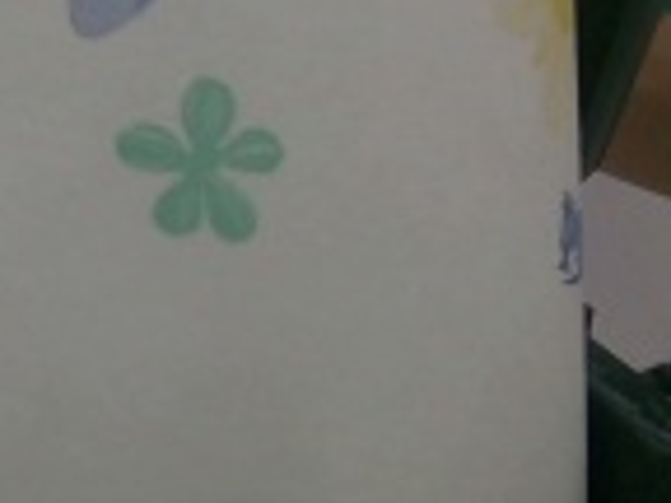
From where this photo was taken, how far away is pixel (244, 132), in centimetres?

Close to 7.5 centimetres.

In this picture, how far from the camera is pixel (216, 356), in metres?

Roughly 0.073 metres.

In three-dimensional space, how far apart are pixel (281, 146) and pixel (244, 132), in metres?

About 0.003 metres, straight-line.

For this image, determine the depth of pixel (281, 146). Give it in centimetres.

Roughly 7.5 centimetres from the viewpoint.

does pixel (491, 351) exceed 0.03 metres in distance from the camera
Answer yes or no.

Yes.

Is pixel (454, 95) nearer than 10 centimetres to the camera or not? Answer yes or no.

Yes.

